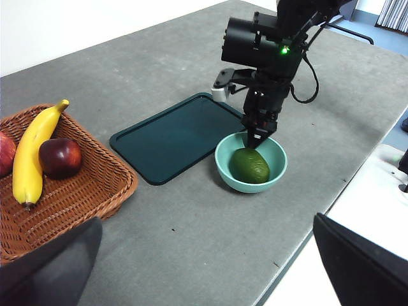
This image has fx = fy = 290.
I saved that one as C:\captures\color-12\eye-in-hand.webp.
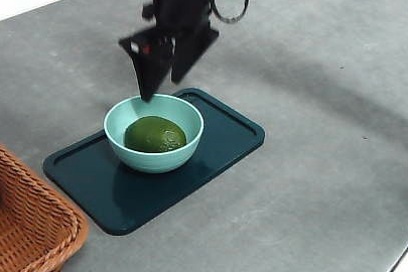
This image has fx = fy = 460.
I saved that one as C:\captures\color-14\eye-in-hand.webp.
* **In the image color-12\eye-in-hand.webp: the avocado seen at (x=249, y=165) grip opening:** 3 in
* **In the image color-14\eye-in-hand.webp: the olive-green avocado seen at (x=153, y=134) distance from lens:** 22 in
